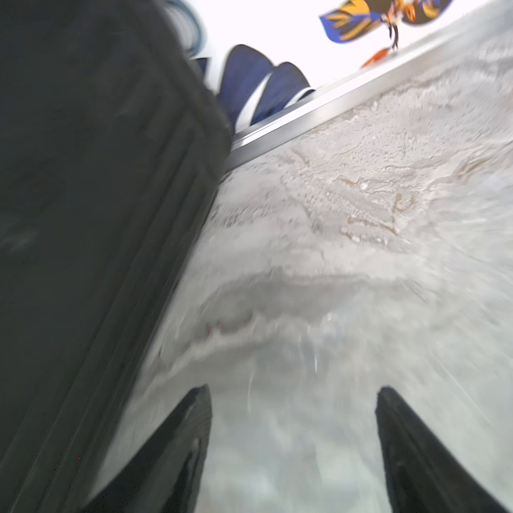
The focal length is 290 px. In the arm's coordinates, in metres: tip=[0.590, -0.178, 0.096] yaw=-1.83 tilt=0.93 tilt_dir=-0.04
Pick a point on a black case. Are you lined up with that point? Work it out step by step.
Black case: pixel (44, 222)
Spot straight below the gripper: (336, 398)
Offset right in the image ≈ -0.109 m
Offset up in the image ≈ 0.069 m
Image right, in the arm's axes = (cos(yaw), sin(yaw)) = (cos(-1.83), sin(-1.83)) = (-0.256, -0.967)
Image up, in the arm's axes = (-sin(yaw), cos(yaw)) = (0.967, -0.256)
Move = offset right × image right + offset up × image up = -0.109 × (-0.256, -0.967) + 0.069 × (0.967, -0.256) = (0.095, 0.088) m
Target = tip + move = (0.590, -0.178) + (0.095, 0.088) = (0.685, -0.090) m
Length of the move = √(0.095² + 0.088²) = 0.129 m
Lined up (within 0.02 m)? 0.129 ≥ 0.02, so no
